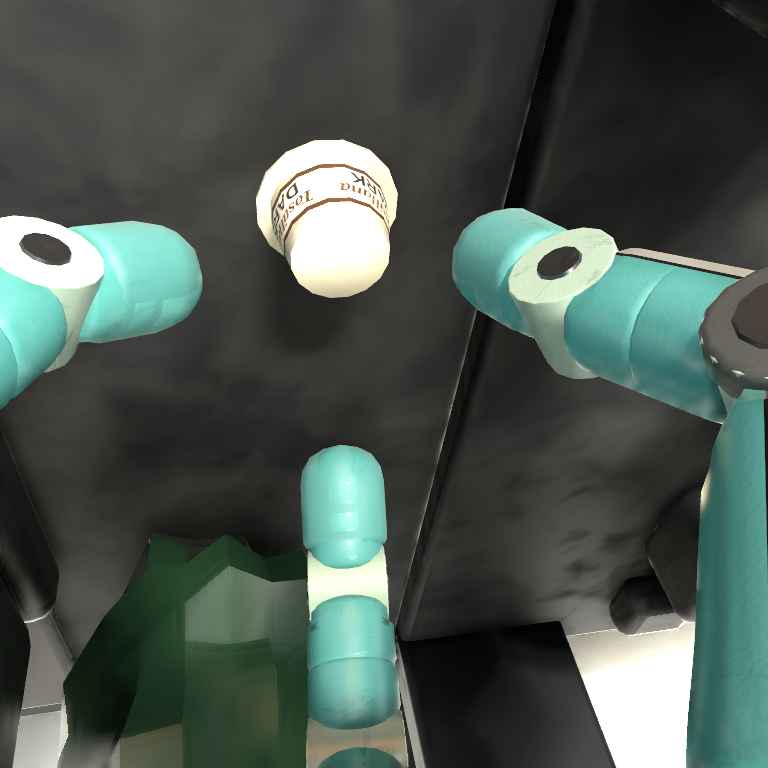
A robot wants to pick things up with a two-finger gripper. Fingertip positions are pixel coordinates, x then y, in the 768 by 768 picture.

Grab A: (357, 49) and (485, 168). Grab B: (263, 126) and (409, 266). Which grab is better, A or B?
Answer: B

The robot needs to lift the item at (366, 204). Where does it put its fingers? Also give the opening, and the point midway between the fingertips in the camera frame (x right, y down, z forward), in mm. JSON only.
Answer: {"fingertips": [[233, 238], [423, 190]], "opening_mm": 49, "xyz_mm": [-14, -43, 178]}

